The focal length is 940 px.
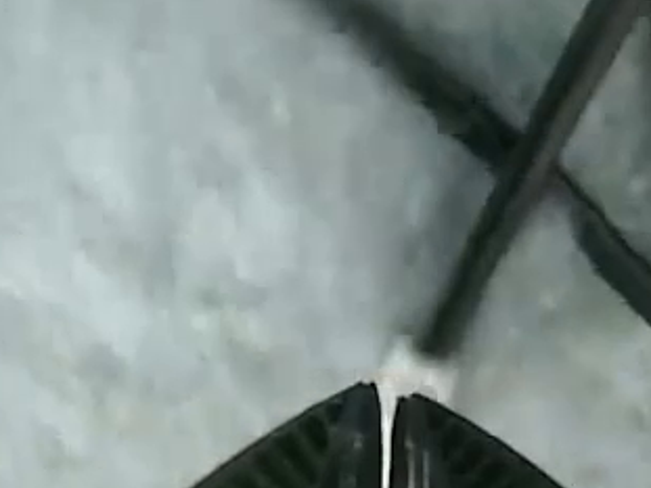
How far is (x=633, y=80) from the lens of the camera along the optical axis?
0.105 meters

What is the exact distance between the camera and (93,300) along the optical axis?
13.0 cm

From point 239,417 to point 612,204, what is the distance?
0.061 meters

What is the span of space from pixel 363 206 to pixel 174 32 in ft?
0.097

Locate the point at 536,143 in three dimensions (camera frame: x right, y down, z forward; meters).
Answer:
(0.025, -0.012, 0.109)

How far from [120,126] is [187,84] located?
10mm

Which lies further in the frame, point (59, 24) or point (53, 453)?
point (53, 453)

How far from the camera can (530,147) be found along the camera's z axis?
0.110 meters

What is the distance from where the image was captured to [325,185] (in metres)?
0.117

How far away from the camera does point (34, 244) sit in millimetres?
127

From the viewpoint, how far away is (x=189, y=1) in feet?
0.352

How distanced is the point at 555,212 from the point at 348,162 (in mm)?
26

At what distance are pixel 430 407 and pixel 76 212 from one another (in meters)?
0.051

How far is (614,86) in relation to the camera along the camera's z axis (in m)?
0.105

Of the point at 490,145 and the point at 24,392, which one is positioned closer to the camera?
the point at 490,145

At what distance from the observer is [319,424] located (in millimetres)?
116

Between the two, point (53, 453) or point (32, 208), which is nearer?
point (32, 208)

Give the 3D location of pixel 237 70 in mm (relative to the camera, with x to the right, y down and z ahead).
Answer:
(-10, -20, 111)

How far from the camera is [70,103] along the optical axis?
0.116m

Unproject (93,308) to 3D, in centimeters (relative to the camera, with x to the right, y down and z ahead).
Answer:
(-3.1, 0.9, 13.1)

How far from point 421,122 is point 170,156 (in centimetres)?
3.1
